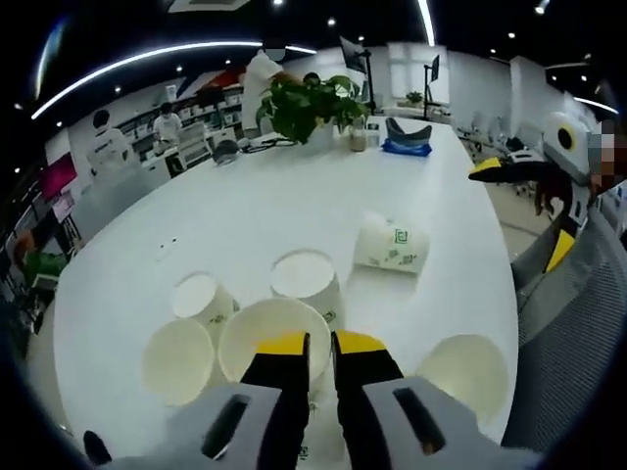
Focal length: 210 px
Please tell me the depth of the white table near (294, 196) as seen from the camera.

0.456 m

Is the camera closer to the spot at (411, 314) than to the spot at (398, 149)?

yep

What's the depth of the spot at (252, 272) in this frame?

0.283 m

